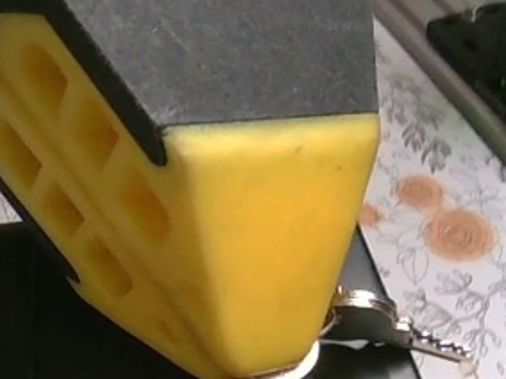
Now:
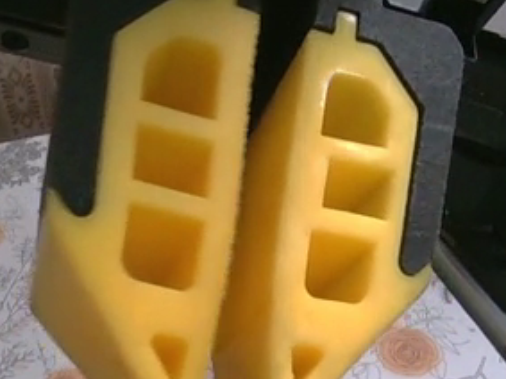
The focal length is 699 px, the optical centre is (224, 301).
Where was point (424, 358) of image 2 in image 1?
[477, 241]
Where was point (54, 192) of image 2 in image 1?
moved
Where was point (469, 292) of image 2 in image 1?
out of view
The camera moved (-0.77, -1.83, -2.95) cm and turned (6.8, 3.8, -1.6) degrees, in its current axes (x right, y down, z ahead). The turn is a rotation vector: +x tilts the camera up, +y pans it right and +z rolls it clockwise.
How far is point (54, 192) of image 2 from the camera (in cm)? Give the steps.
In image 1: it moved, so can't triangulate
Depth by eye: about 9.0 cm
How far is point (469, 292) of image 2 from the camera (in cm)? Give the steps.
In image 1: out of view, so can't triangulate
Depth by eye: about 46.8 cm
